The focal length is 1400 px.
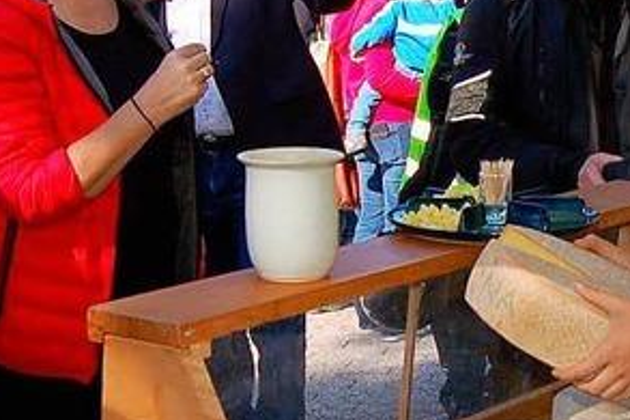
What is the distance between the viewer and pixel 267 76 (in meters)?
3.47

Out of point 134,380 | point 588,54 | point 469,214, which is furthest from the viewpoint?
point 588,54

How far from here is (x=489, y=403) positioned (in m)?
2.35

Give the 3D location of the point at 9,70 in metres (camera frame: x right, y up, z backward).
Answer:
(-0.47, 0.21, -2.11)

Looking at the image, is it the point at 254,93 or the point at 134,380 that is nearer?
the point at 134,380

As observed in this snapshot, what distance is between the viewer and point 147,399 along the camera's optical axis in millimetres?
1529

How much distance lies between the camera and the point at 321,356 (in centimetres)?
221

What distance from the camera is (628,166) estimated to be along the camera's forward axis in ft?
9.60

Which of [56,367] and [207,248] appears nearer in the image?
[56,367]

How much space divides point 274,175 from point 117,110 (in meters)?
0.53

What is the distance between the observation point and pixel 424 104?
374 cm

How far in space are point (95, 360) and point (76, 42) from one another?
52 centimetres

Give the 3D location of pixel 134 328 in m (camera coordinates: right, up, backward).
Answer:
(-0.20, -0.13, -1.53)

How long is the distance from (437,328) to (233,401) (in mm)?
582

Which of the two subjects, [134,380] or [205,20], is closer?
[134,380]

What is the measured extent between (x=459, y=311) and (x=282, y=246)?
0.64 metres

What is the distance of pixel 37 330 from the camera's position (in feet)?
7.10

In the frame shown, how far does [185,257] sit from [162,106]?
0.46 m

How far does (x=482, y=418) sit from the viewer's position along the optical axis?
225 cm

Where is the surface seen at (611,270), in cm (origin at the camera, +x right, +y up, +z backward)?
(37, -8, -179)

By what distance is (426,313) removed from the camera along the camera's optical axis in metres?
2.16

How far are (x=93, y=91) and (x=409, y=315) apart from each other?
61 centimetres

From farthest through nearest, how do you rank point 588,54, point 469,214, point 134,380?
point 588,54, point 469,214, point 134,380
